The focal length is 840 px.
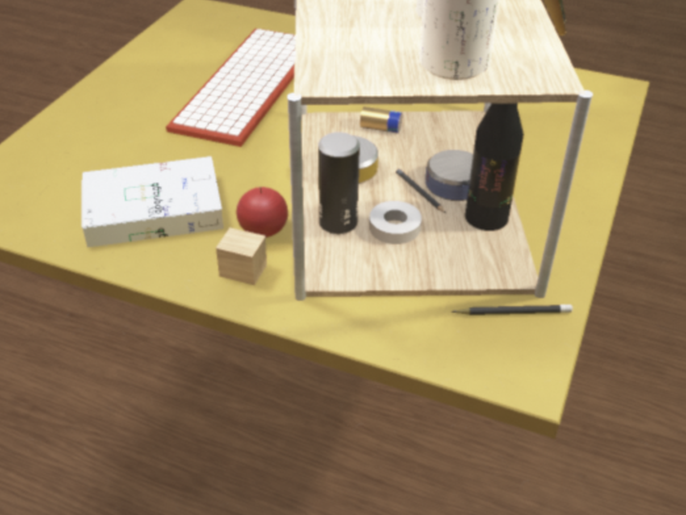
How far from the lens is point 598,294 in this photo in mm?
2274

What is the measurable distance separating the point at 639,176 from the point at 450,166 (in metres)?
1.69

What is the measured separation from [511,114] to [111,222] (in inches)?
21.01

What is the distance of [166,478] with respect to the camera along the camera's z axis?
1.82m

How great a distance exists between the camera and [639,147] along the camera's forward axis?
280.1 centimetres

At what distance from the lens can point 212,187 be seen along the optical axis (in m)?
1.17

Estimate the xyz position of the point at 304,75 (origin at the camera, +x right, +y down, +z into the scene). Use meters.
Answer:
(-0.042, -0.195, 0.898)

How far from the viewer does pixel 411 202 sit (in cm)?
118.5

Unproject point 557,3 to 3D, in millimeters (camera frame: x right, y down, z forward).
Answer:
(314, -373, 1239)

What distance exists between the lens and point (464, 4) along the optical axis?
2.725ft

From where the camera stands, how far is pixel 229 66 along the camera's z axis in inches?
57.46

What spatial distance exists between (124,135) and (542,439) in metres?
1.16

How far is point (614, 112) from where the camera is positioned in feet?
4.55

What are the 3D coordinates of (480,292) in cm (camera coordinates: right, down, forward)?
(17.1, 4.3, 105.8)

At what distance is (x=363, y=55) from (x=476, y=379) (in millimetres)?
384

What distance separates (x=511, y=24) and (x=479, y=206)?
0.801 feet

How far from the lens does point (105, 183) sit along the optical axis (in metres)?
1.17
